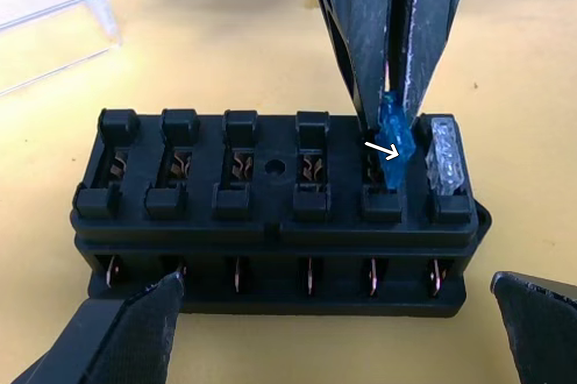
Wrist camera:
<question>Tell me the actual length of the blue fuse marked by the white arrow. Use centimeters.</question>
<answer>2.0 centimeters.</answer>
